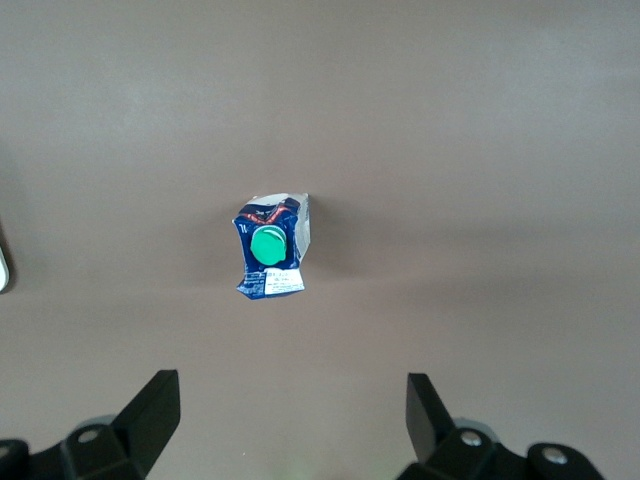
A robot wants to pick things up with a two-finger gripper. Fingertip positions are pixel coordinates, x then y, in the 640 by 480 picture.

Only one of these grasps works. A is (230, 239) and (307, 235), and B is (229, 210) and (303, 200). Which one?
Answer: A

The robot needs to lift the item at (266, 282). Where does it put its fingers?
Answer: [[236, 255], [309, 248]]

